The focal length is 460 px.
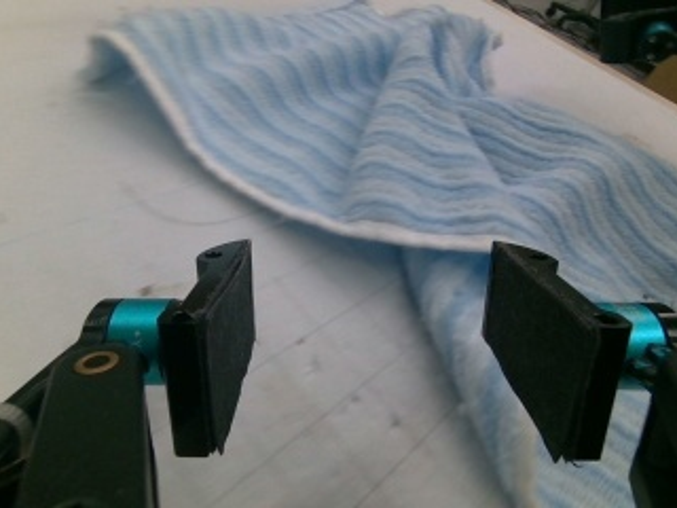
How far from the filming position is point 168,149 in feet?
0.65

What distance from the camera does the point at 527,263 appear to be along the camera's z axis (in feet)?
0.30

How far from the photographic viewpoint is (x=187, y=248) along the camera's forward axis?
165 millimetres

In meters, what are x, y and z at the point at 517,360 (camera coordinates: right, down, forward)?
(0.035, 0.021, 0.091)

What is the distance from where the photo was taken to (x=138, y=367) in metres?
0.06

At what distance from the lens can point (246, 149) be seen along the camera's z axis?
208 mm

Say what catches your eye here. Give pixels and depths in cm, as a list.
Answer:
- towel (428, 138): 21.6 cm

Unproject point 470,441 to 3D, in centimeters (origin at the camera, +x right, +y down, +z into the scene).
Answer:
(4.1, 5.9, 14.5)

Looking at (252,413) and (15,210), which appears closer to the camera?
(252,413)

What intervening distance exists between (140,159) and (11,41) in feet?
0.35

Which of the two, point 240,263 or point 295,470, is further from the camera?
point 295,470

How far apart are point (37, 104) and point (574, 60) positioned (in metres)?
0.47

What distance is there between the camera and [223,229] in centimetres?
17.6

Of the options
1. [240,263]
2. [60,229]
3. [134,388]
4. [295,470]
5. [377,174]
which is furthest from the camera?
[377,174]

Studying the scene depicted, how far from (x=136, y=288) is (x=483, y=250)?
12.4cm

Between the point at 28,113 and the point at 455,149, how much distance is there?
0.618ft

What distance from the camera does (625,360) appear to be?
76mm

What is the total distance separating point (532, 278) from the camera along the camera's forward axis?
0.09 meters
